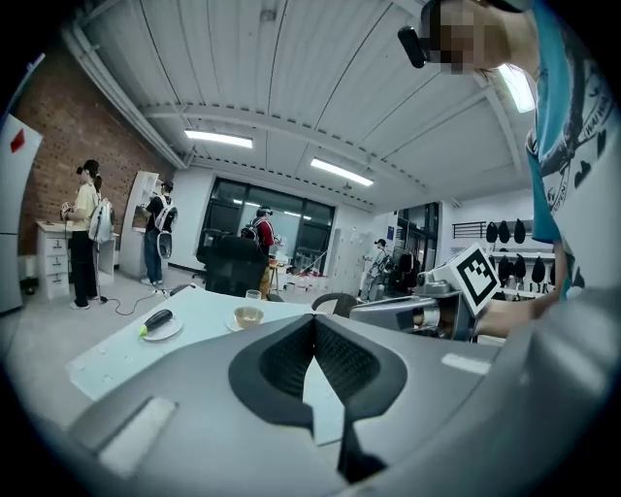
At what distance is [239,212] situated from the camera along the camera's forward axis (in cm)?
366.4

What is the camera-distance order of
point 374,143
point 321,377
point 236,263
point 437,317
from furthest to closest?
point 374,143 → point 236,263 → point 321,377 → point 437,317

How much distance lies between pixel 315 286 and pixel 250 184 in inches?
130.83

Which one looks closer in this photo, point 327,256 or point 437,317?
point 437,317

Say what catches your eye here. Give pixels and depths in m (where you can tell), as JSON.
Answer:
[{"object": "bowl", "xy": [249, 315], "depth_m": 0.538}, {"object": "plate", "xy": [163, 330]}]

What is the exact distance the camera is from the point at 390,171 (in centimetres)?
231.1

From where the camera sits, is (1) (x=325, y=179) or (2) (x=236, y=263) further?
(1) (x=325, y=179)

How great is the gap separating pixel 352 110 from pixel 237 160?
9.487ft

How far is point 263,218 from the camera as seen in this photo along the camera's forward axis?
209.9 cm

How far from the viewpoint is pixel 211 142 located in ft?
7.644

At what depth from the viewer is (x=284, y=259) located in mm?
3314

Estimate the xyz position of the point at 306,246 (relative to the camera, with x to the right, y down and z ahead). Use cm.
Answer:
(-18.0, 5.1, 424.4)

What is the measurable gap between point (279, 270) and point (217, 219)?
2202 millimetres

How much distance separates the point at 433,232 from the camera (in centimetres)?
486.5

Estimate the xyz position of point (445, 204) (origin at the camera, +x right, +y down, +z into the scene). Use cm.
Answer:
(541.6, -162.5, 461.8)

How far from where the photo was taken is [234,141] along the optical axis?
184.5 centimetres

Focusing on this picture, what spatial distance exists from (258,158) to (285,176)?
87.8 cm

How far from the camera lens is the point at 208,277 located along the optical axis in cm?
101.0
